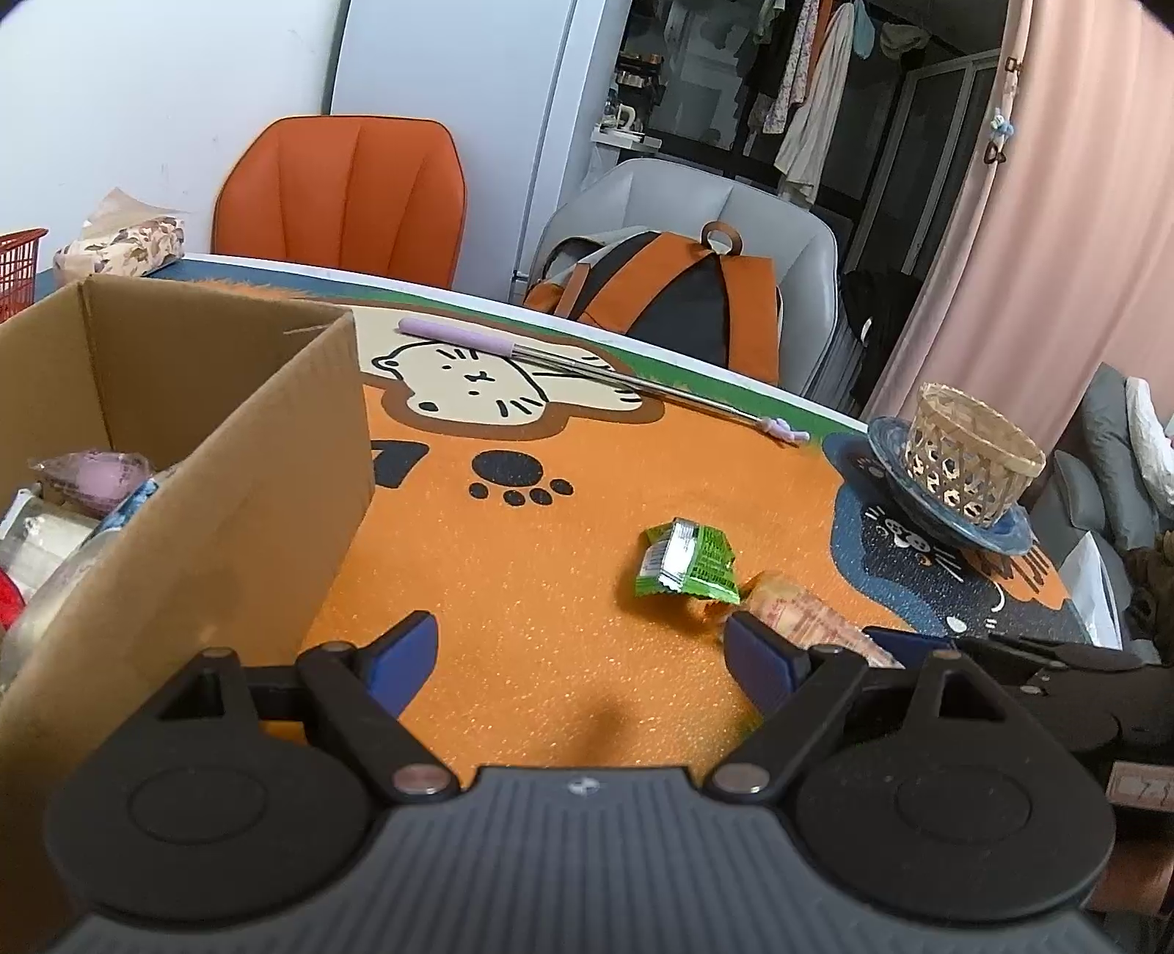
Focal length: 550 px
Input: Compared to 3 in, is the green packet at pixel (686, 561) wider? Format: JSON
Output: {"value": false}
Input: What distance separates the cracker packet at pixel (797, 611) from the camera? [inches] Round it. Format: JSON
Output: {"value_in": 8}
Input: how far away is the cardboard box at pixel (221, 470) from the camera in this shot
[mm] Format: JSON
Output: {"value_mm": 99}
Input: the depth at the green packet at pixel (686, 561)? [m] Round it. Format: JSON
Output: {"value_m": 0.22}
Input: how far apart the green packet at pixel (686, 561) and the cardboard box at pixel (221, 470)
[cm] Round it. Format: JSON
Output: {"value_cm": 17}
